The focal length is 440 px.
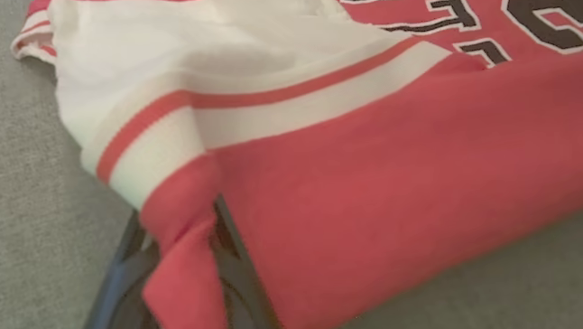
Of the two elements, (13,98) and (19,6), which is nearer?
(13,98)

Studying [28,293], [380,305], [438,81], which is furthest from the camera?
[438,81]

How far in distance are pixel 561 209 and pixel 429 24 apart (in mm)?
95

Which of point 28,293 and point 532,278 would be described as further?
point 532,278

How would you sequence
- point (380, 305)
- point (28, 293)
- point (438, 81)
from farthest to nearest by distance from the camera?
point (438, 81), point (380, 305), point (28, 293)

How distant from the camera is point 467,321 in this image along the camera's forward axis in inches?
5.67

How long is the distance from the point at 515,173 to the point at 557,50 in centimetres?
9.0

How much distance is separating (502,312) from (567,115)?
0.243ft

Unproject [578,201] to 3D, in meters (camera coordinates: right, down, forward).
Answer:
(0.088, 0.011, 0.162)

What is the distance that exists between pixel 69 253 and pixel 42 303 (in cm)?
1.6

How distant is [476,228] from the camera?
144 mm

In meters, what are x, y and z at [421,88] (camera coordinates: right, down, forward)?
(0.043, -0.026, 0.166)

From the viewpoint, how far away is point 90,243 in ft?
0.419

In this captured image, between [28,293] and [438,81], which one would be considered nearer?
[28,293]

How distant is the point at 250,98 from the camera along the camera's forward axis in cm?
14.2

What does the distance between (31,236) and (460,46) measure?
0.607 ft

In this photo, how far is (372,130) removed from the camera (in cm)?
15.0

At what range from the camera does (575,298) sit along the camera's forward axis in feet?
0.515

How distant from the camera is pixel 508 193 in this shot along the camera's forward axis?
5.93 inches

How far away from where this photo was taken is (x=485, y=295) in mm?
150

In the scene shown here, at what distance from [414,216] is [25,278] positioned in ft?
0.378

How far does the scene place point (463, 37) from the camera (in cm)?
21.1

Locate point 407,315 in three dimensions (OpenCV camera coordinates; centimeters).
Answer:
(3.3, 4.4, 14.1)
